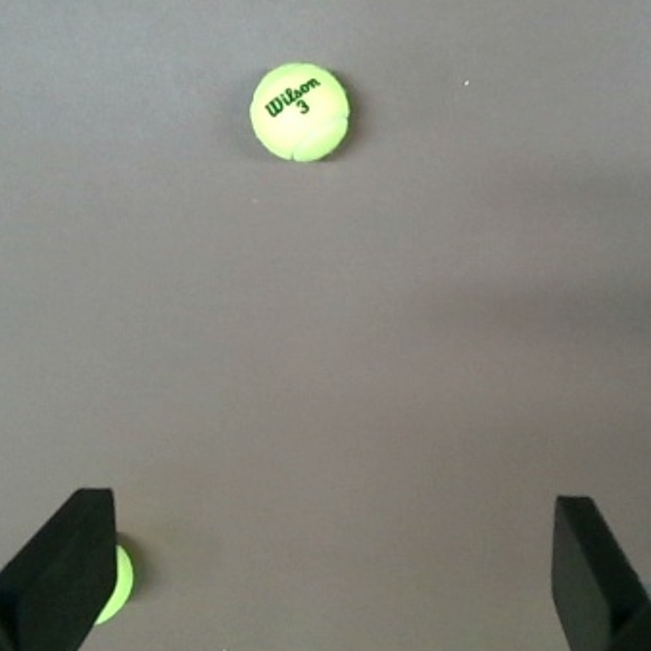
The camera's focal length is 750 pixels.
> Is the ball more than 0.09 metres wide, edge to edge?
no
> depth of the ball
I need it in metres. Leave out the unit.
0.498
